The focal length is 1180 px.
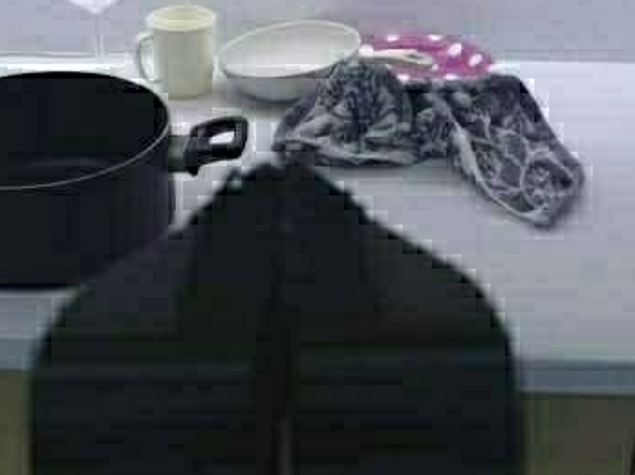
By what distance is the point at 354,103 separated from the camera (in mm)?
1135

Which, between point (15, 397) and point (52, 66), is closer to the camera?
point (15, 397)

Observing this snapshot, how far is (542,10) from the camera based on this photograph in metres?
1.31

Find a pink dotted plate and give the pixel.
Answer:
(429, 57)

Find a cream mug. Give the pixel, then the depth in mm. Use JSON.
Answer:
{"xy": [178, 50], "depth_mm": 1228}

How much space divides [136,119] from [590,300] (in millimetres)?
434

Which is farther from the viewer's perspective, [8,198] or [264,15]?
[264,15]

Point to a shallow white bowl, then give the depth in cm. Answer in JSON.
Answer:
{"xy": [288, 57], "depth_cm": 129.7}

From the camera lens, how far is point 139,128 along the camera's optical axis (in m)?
1.08

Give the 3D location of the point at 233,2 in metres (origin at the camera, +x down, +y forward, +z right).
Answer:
(-0.266, 1.328, -0.095)

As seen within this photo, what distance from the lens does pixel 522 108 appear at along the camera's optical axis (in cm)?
115.4

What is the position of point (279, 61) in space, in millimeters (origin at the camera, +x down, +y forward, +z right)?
(-195, 1296, -42)

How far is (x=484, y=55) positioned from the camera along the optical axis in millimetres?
1270

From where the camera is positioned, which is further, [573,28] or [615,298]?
[573,28]

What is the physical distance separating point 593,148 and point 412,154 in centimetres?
18.2

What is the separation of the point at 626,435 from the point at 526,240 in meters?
0.18

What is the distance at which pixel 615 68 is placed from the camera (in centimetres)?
131.9

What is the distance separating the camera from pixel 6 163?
3.620ft

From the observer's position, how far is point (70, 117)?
1.10 metres

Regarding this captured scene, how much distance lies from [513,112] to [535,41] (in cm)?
21.5
